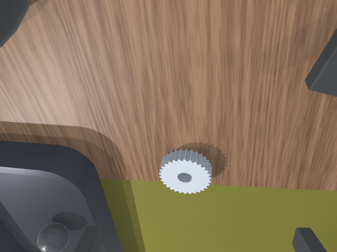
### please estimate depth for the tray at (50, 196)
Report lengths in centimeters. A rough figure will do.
30 cm

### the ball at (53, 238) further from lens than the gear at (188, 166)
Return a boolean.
true

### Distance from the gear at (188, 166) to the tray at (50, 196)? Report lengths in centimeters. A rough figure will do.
17 cm

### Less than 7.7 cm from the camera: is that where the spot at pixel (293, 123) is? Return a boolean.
false

